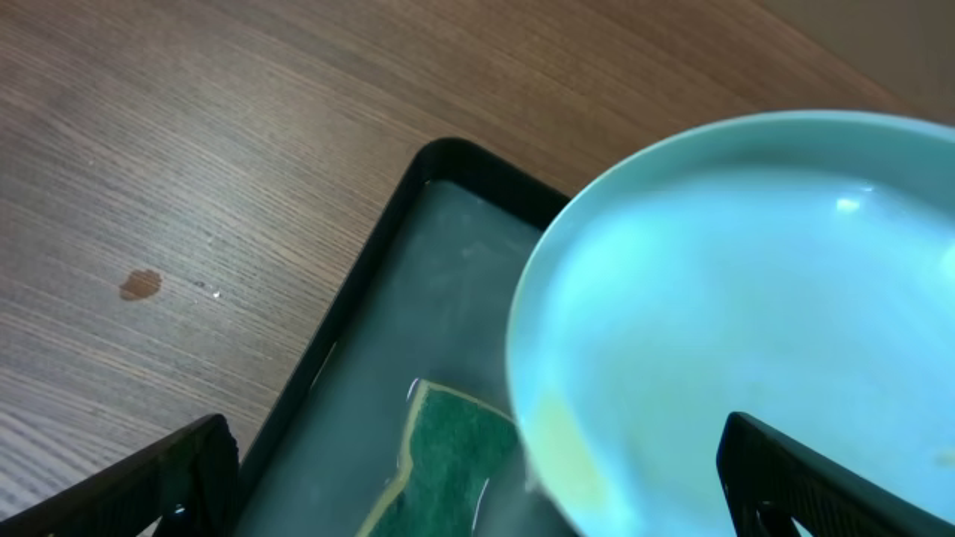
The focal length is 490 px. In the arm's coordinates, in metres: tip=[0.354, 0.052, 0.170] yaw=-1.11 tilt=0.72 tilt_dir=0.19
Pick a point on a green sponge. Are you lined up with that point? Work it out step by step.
Green sponge: at (458, 440)
Going straight down, the gripper lands at: (400, 405)
Gap right in the image: about 0.032 m
Gap up in the image: about -0.018 m
Image right, in the arm's axes = (cos(yaw), sin(yaw)) = (cos(-1.11), sin(-1.11)) = (0.445, -0.896)
Image up, in the arm's axes = (-sin(yaw), cos(yaw)) = (0.896, 0.445)
Move = gap right * image right + gap up * image up = 0.032 * (0.445, -0.896) + (-0.018) * (0.896, 0.445) = (-0.002, -0.037) m
Target = tip + move = (0.354, 0.052) + (-0.002, -0.037) = (0.352, 0.015) m
Length of the move = sqrt((-0.002)^2 + (-0.037)^2) = 0.037 m
Lined up (within 0.02 m)? 0.037 >= 0.02, so no
